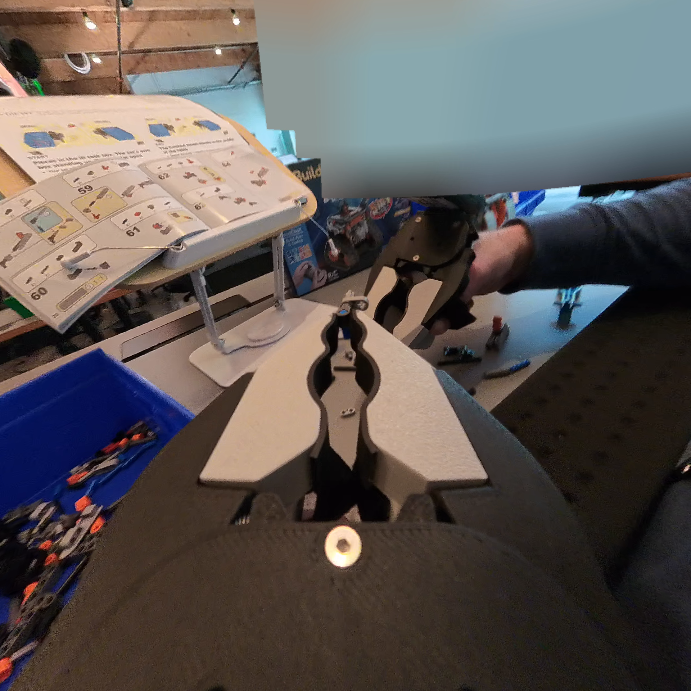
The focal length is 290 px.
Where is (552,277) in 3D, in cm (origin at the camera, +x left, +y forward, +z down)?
(-20.9, 29.3, -6.8)

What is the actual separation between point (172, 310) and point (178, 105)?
285.6cm

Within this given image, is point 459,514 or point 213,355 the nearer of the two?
point 459,514

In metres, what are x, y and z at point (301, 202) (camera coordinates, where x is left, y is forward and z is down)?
(0.069, 0.452, -0.223)

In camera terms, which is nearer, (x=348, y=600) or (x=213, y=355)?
(x=348, y=600)

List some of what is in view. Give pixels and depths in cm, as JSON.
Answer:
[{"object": "blue pin", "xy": [343, 312], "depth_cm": 14.0}, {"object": "blue bin", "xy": [75, 411], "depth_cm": 30.7}, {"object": "open instruction booklet", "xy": [131, 194], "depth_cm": 30.1}]

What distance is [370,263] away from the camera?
64.1 centimetres

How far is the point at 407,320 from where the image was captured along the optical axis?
252 millimetres

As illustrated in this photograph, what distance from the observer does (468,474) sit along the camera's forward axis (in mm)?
64

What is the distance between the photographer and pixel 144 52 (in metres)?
4.868

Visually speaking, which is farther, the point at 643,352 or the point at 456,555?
the point at 643,352

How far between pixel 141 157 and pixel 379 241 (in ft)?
1.397

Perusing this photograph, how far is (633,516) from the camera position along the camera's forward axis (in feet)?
0.526

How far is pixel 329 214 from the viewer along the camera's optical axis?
55.7 cm

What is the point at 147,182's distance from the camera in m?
0.318

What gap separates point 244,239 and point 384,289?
0.670ft

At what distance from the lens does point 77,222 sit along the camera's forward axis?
276 millimetres

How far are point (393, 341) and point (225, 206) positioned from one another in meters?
0.342
